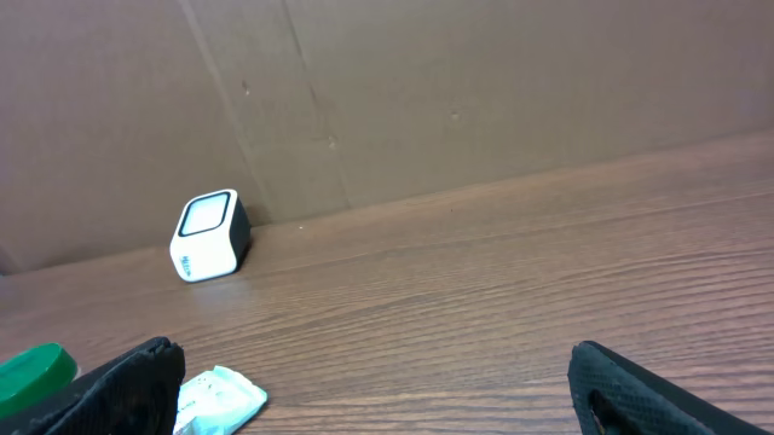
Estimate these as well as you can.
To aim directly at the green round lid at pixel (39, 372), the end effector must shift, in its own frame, down.
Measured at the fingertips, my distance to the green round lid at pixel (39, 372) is 0.361m.
